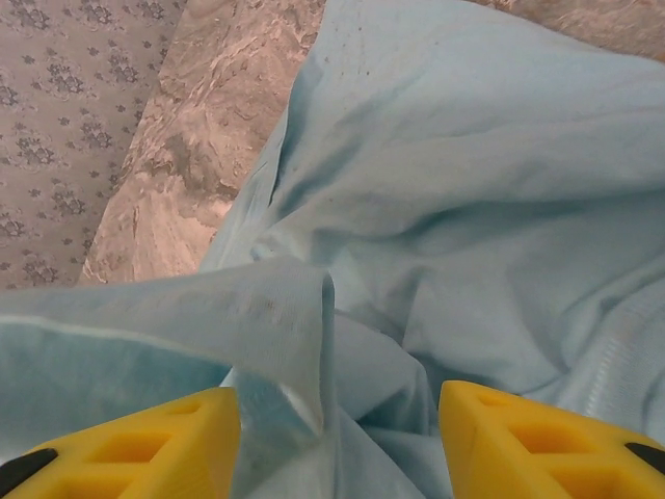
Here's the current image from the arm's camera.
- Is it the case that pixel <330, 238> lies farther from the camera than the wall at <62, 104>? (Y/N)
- N.
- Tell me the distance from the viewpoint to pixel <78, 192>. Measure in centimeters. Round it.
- 64 cm.
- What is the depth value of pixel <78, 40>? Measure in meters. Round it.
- 0.60 m.
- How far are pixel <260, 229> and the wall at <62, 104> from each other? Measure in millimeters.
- 463 mm.
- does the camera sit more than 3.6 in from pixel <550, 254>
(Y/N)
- Y.
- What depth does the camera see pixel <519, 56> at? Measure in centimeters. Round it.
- 25 cm.
